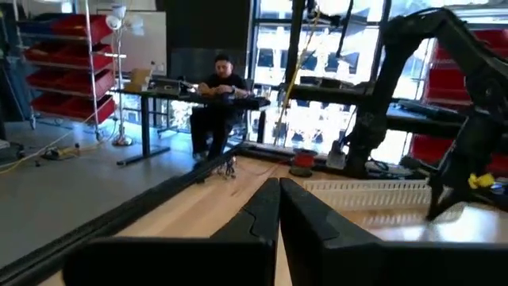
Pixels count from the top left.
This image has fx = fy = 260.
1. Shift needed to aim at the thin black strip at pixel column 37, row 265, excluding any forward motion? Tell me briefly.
Roughly 27.7 cm left and 18.7 cm down.
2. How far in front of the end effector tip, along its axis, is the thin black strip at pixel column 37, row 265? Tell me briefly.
14.5 cm in the pointing direction.
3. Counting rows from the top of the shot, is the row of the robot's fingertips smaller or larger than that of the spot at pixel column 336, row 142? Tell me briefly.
The row number is larger for the robot's fingertips.
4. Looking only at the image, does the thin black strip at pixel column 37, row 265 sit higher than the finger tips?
No.
